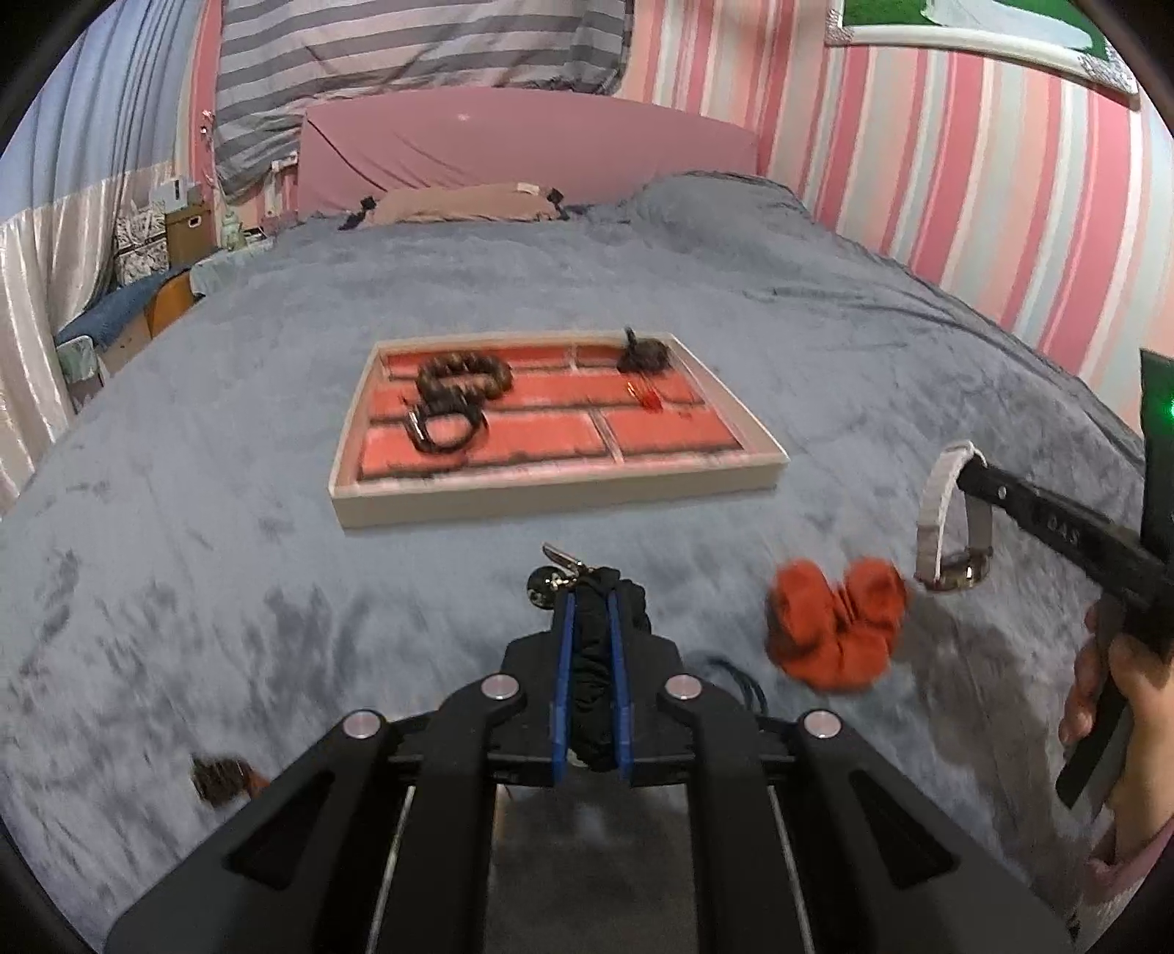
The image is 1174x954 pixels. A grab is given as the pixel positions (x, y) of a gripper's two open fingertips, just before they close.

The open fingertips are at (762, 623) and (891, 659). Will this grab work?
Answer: Yes

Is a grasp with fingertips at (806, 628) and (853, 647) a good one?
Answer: No

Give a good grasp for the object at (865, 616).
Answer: [[762, 613], [890, 659]]

